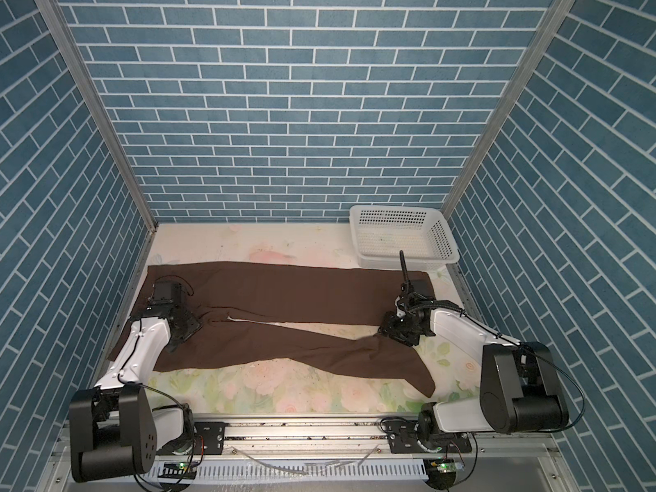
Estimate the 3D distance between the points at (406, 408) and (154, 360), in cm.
65.8
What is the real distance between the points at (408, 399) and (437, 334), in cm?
29.0
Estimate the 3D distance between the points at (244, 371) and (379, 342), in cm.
39.8
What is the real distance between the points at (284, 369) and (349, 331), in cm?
23.4
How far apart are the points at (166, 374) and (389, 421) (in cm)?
61.6
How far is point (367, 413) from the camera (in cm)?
80.4
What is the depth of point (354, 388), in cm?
83.4
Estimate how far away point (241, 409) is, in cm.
79.9
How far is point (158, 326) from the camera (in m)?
0.575
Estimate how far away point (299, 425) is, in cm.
78.3
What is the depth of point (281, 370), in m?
0.865
